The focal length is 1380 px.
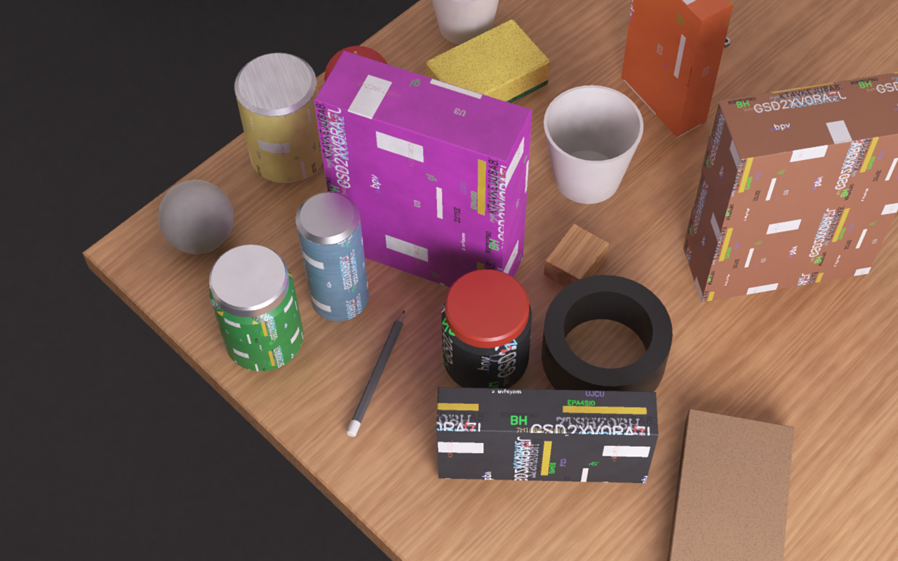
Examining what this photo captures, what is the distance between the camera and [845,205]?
3.787 feet

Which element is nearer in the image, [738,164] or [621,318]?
[738,164]

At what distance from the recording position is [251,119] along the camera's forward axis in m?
1.25

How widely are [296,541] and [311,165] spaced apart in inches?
30.43

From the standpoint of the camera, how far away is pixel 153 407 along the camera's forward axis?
2032mm

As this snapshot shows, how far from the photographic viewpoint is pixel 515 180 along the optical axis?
1.13m

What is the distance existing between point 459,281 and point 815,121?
0.31 meters

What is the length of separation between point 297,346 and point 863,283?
1.690ft

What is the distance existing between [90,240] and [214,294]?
112.1 centimetres

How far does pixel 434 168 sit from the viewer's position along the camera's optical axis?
1113mm

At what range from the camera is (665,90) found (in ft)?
4.34

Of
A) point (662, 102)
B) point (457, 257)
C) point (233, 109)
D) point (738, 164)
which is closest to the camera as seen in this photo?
point (738, 164)

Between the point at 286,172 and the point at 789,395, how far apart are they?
0.50 metres

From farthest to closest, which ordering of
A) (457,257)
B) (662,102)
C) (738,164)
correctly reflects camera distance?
(662,102) → (457,257) → (738,164)

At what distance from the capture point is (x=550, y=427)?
1.08 metres

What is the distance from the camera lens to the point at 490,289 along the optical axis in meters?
1.15

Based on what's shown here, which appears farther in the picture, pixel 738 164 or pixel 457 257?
pixel 457 257

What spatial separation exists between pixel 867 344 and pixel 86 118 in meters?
1.50

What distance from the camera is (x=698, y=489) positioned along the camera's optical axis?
1.12 m

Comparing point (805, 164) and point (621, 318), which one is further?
point (621, 318)

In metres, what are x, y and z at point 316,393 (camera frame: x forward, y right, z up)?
(1.205, -0.115, -0.098)

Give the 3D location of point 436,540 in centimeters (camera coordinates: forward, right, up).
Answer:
(113.3, -1.0, -21.3)

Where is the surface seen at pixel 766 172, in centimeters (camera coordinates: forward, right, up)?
(108.9, 25.0, 8.5)
